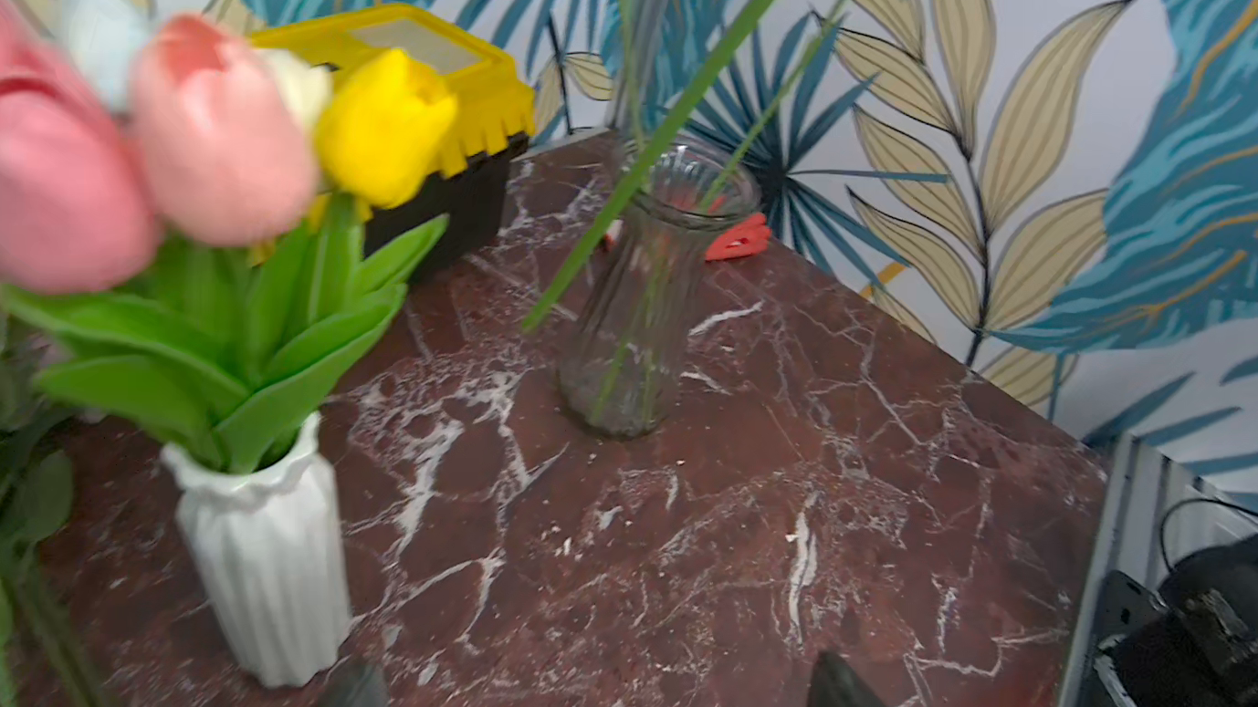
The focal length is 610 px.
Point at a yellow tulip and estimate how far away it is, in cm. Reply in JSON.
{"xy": [385, 123], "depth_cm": 17.9}
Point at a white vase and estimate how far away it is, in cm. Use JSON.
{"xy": [257, 523], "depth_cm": 24.9}
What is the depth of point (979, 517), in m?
0.546
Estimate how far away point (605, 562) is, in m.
0.439
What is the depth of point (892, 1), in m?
0.668
